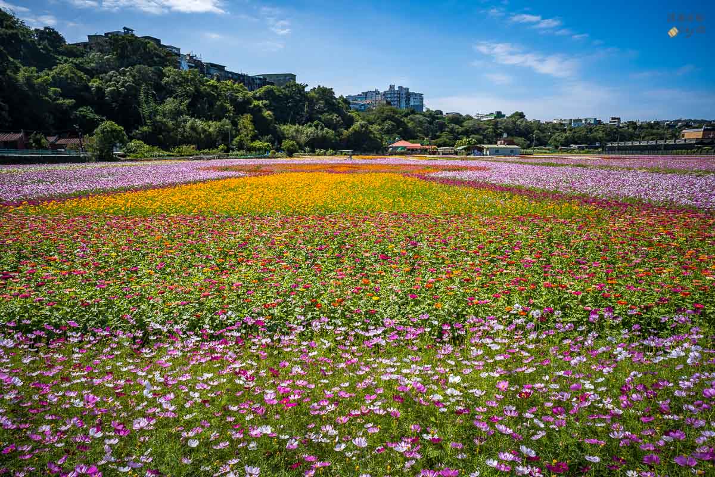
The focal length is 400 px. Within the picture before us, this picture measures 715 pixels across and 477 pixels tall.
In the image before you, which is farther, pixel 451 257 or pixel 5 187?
pixel 5 187

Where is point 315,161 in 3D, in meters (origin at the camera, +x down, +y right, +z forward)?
(-8.27, -4.50, 42.69)

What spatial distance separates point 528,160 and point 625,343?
46003 mm

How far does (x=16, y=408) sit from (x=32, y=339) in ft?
5.97

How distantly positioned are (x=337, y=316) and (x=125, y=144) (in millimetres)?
59451

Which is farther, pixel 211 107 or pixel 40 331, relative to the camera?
pixel 211 107

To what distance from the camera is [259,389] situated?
3.49 metres

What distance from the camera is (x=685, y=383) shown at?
10.1ft

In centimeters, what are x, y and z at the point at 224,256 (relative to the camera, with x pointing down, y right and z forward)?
(34, -261, 780)

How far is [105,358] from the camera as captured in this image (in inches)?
160

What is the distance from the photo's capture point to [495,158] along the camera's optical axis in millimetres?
55656

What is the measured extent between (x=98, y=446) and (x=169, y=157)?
5311cm

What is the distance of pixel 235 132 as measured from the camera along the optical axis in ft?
236

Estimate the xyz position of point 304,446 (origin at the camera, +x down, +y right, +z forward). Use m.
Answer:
(1.47, -0.37, 2.83)

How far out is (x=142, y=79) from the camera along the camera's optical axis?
71.8 meters

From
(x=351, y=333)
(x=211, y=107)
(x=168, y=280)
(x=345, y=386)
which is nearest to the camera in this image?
(x=345, y=386)

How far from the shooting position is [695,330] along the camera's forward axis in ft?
13.7

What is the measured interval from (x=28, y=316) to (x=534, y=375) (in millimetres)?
5826

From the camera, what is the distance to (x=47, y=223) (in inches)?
414

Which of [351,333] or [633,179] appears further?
[633,179]

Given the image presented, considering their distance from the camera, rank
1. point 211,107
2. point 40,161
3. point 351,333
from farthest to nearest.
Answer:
1. point 211,107
2. point 40,161
3. point 351,333

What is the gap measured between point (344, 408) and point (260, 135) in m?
82.1

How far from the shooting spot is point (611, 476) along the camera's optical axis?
251cm
